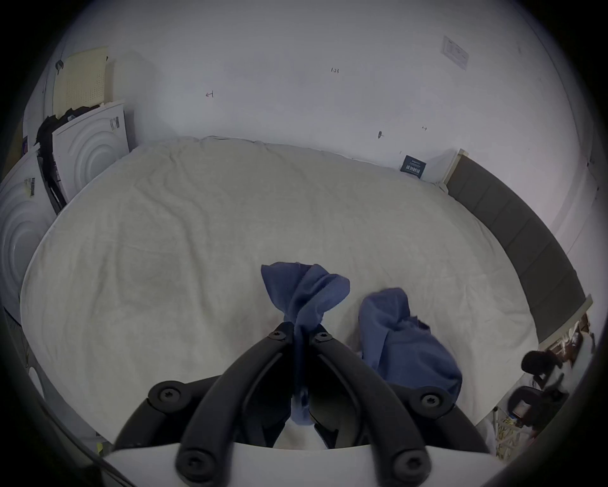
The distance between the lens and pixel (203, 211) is 358 mm.
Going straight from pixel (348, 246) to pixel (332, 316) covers 165 mm.
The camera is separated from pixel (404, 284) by 330 mm.
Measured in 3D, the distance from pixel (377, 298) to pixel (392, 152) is 1010 mm.
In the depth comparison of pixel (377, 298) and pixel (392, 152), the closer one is pixel (377, 298).
